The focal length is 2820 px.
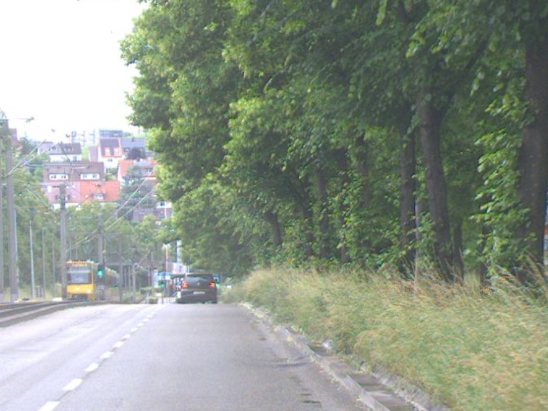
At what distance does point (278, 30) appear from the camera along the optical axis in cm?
4203

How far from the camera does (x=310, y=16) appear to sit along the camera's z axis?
140 feet

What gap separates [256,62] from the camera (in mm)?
43275

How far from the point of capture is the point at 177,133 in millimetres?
79474
